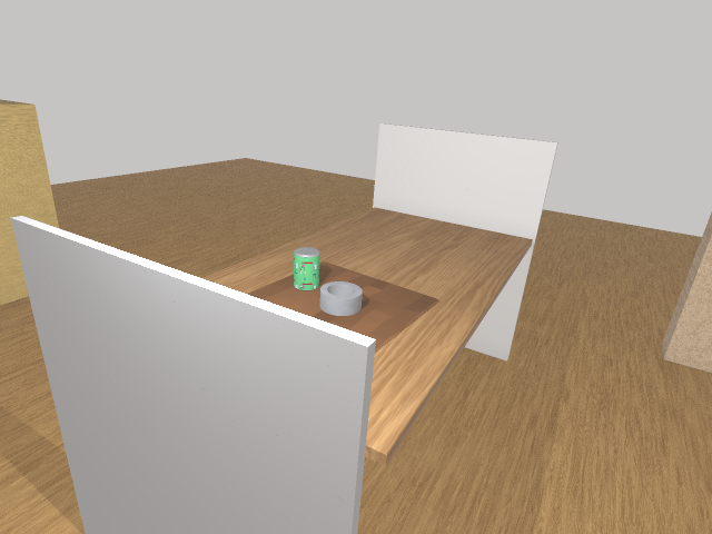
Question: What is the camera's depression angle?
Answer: Roughly 22°.

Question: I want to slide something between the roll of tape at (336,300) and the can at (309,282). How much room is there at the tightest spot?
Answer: Roughly 62 mm.

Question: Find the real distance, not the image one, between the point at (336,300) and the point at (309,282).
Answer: Roughly 157 mm.

